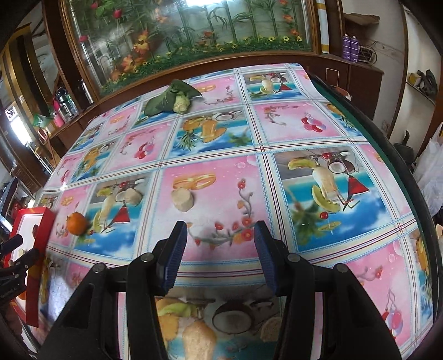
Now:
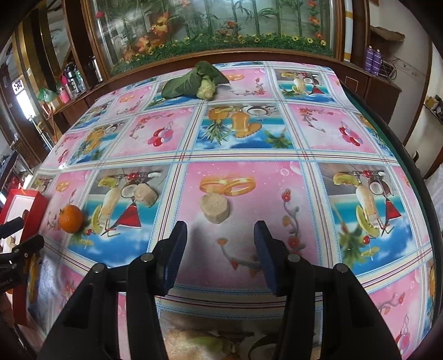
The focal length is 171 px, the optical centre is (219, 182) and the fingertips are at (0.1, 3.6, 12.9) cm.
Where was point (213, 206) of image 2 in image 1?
[179, 197]
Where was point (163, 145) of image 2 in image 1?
[146, 157]
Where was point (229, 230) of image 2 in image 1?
[193, 215]
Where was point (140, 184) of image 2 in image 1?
[128, 190]
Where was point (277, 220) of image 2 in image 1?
[233, 205]
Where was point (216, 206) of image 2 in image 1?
[181, 197]
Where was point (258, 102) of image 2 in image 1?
[226, 108]
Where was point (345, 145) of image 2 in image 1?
[305, 134]
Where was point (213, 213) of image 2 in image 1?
[178, 202]
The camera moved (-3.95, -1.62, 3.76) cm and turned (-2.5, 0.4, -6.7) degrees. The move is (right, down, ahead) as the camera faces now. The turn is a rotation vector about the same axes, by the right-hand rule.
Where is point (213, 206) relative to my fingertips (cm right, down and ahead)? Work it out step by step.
Same point in image 1: (179, 197)
Lens distortion: small
Corrected for the turn = (179, 197) rotated by (2.5, -0.4, 6.7) degrees = (177, 185)
Disparity in x = 177 - 213 = -36 px
Pixels from centre = 177 - 219 = -42 px
Depth = (focal length × move right - pixels from centre × move ahead) / disparity = (171 × (-3.95) - (-42) × 3.76) / (-36) = (-675.45 - (-157.92)) / (-36) = -517.53 / (-36) = 14.4 cm
Right of the camera = (x - centre x) × depth / focal length = (213 - 219) × 14.4 / 171 = -0.5 cm
Down from the camera = (y - centre y) × depth / focal length = (206 - 182) × 14.4 / 171 = 2.0 cm
Offset = (right, down, depth) - fingertips = (-0.5, 2.0, 14.4) - (0.1, 3.6, 12.9) = (-0.6, -1.6, 1.5) cm
Between the fingers? no
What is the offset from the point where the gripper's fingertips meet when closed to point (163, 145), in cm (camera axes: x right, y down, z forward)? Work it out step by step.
Same point in image 1: (146, 157)
Lens distortion: too large to triangulate
Depth ≈ 22.2 cm
Right of the camera ≈ -7.7 cm
Down from the camera ≈ -5.1 cm
Offset = (right, down, depth) - fingertips = (-7.7, -5.1, 22.2) - (0.1, 3.6, 12.9) = (-7.8, -8.7, 9.3) cm
Between the fingers? no
